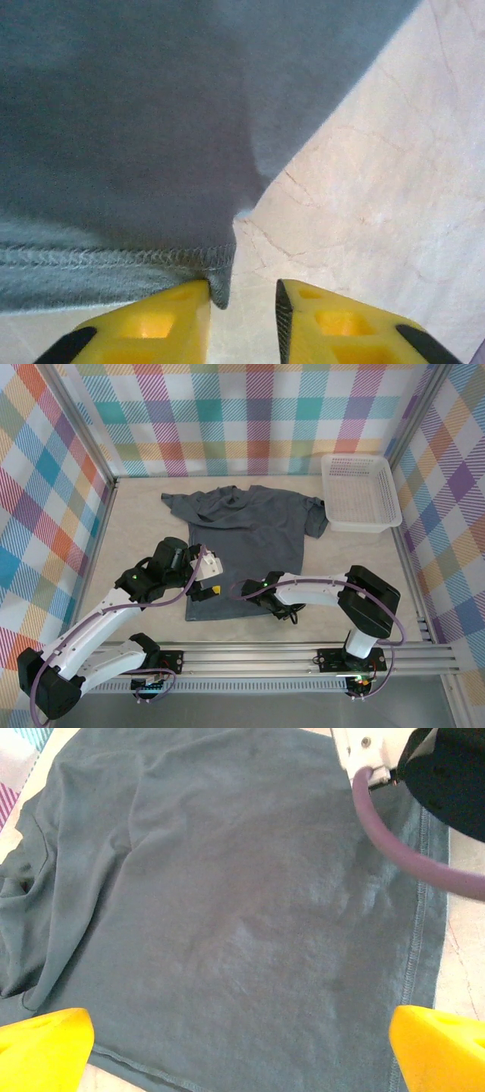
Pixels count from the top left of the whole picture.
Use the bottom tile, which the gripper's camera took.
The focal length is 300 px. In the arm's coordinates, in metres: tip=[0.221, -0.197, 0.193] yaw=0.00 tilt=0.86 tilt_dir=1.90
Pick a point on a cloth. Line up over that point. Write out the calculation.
Cloth: pixel (227, 918)
Spot straight below the gripper: (311, 1018)
Offset right in the image ≈ -0.074 m
Offset up in the image ≈ 0.096 m
Image right, in the arm's axes = (cos(yaw), sin(yaw)) = (cos(0.00), sin(0.00)) = (1.000, 0.000)
Image up, in the arm's axes = (-sin(yaw), cos(yaw)) = (0.000, 1.000)
Move = offset right × image right + offset up × image up = -0.074 × (1.000, 0.000) + 0.096 × (0.000, 1.000) = (-0.074, 0.096) m
New position = tip + move = (0.221, -0.197) + (-0.074, 0.096) = (0.147, -0.101) m
Length of the move = √((-0.074)² + 0.096²) = 0.121 m
Lined up already (within 0.02 m)? 0.121 ≥ 0.02, so no
